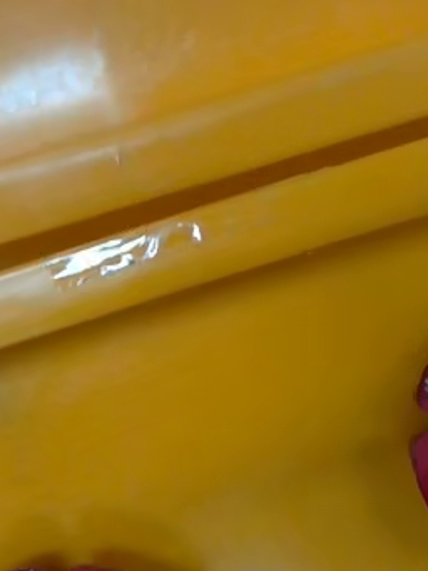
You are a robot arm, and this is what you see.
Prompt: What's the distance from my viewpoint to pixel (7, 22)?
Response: 0.192 m

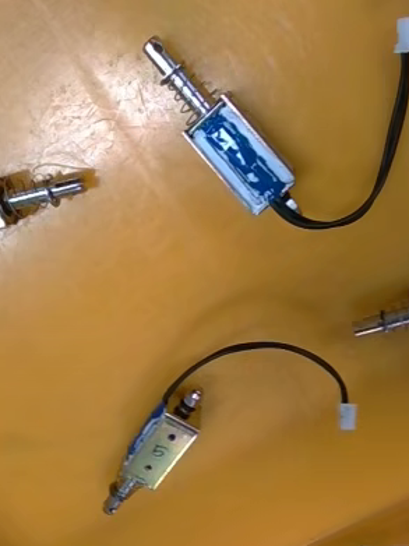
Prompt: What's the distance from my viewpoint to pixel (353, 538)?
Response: 0.201 m

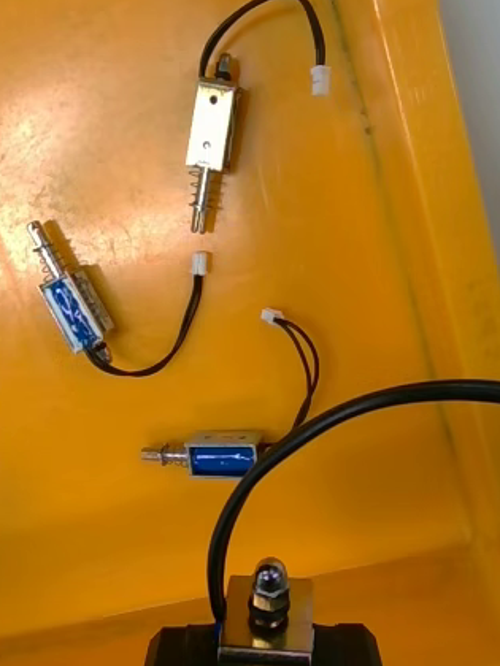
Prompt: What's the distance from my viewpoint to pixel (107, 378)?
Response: 0.263 m

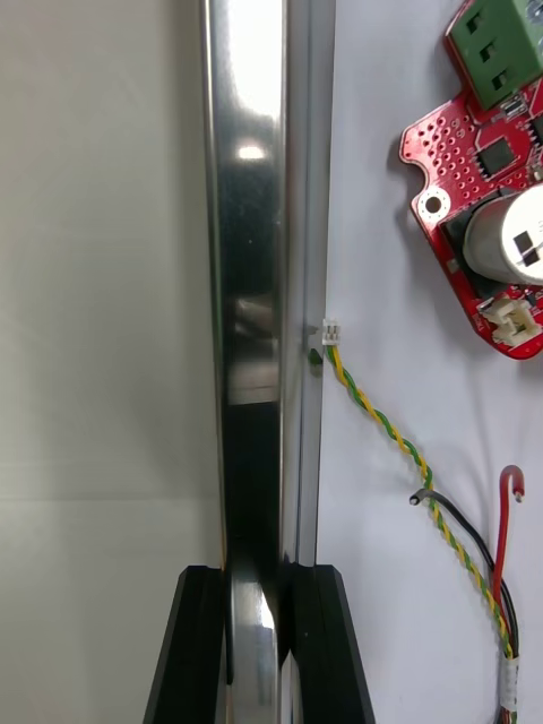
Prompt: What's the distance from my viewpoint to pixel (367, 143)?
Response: 0.087 m

